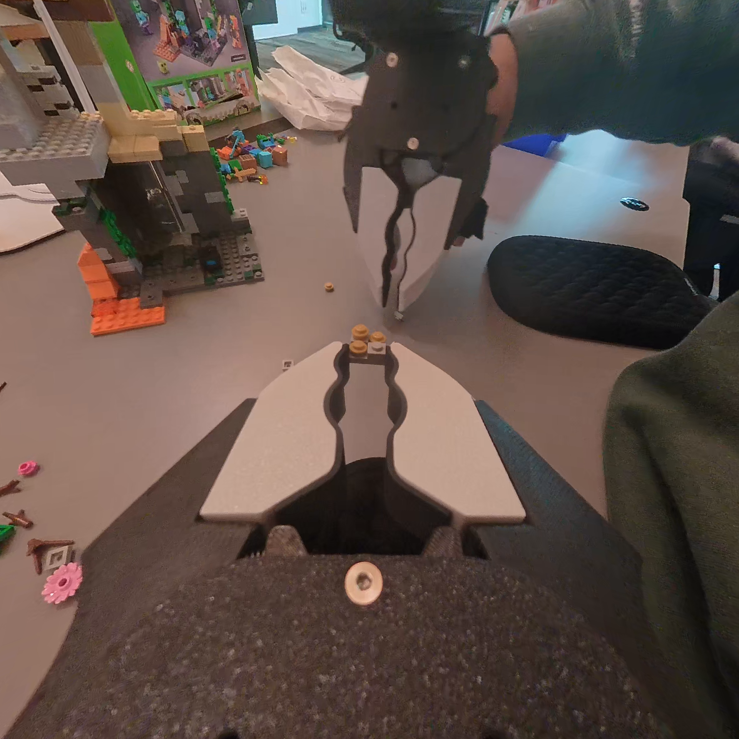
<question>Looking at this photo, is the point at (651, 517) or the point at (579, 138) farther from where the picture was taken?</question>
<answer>the point at (579, 138)</answer>
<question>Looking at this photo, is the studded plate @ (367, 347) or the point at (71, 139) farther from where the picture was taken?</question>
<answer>the point at (71, 139)</answer>
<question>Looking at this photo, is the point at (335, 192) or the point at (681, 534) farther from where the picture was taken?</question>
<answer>the point at (335, 192)</answer>
